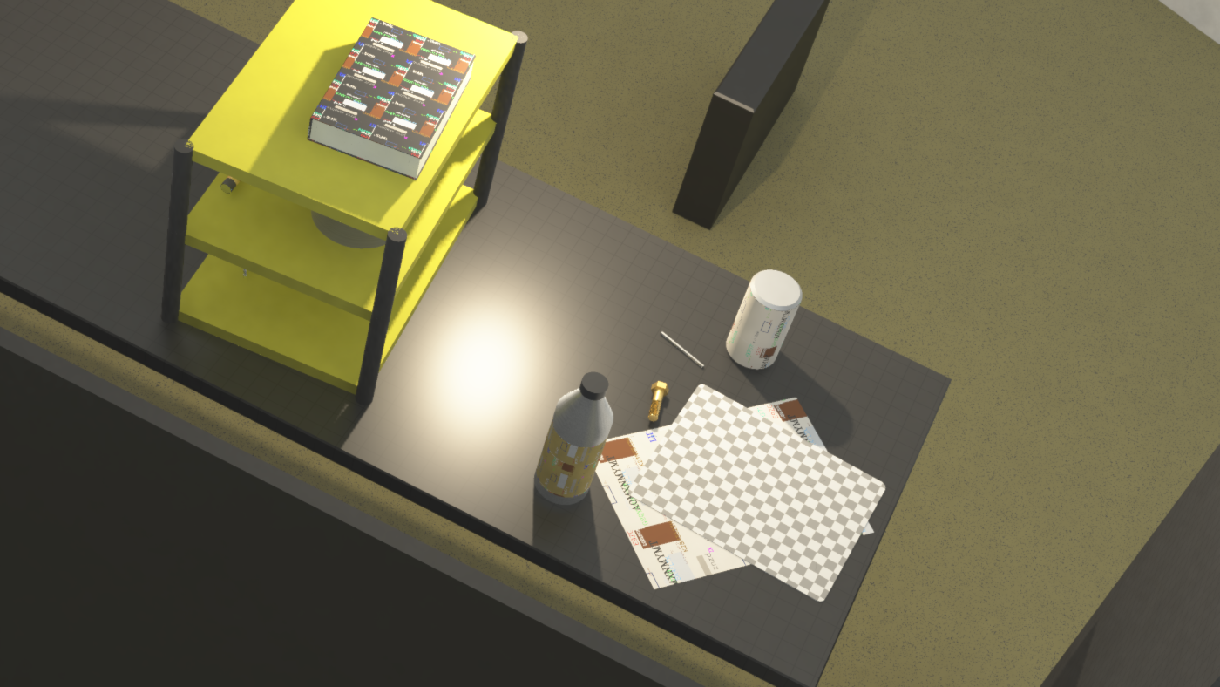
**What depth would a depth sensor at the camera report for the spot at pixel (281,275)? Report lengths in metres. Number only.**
2.25

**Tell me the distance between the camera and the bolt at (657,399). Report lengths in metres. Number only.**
2.43

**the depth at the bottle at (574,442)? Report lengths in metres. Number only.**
2.23

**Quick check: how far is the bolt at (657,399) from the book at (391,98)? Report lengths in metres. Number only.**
0.50

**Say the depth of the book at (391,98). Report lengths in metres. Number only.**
2.23

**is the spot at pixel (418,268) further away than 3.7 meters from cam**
no

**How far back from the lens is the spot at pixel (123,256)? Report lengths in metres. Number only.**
2.41

